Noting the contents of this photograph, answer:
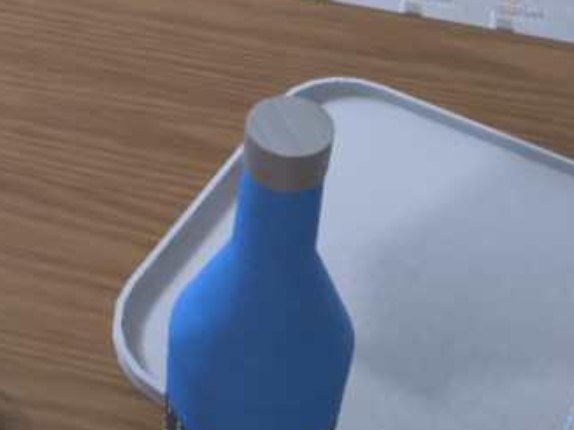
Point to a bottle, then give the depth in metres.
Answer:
[257,357], 0.419 metres

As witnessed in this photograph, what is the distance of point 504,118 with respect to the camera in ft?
2.76

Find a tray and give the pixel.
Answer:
[437, 306]

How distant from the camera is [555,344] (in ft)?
2.29

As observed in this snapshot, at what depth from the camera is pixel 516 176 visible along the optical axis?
2.614 feet

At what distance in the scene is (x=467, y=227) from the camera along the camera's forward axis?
75.8 cm

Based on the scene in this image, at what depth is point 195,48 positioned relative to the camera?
864mm

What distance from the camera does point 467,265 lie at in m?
0.73

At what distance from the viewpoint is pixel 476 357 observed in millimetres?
686
